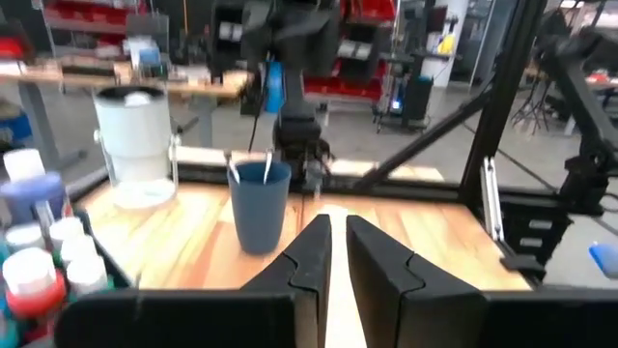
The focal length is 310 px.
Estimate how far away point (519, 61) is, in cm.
51.4
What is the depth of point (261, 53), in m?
0.304
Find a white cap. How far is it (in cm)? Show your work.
Location: (29, 271)
Endpoints: (22, 250), (36, 293)
Span in the image = sqrt((36 - 22)^2 + (293 - 250)^2) = 45 px
True span ≈ 3.5 cm
Distance from the camera = focal length * true span / span in the image = 310 * 3.5 / 45 = 24.1 cm
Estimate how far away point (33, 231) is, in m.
0.311
